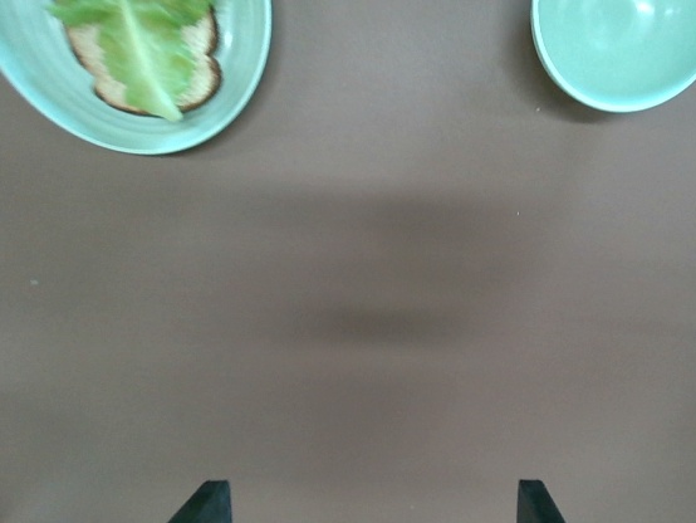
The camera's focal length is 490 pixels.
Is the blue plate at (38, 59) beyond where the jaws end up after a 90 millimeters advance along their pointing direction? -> yep
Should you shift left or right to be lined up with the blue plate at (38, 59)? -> left
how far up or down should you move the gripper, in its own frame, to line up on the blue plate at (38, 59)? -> up by 224 millimeters
